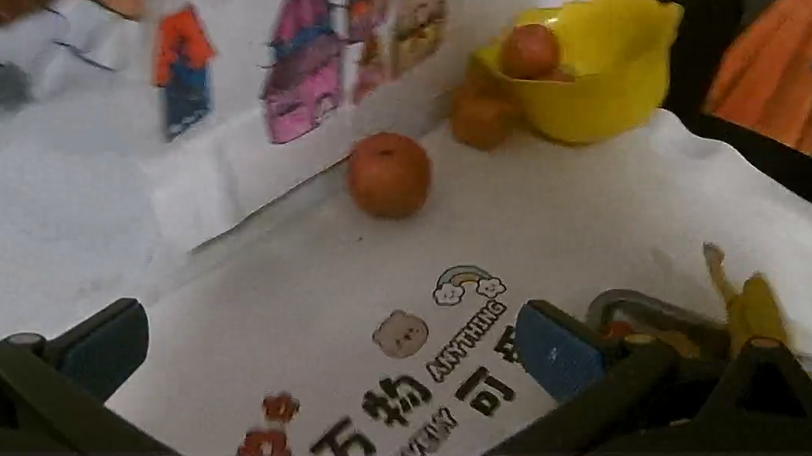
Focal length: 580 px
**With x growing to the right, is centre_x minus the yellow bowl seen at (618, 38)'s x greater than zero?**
no

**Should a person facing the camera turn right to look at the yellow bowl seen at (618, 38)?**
no

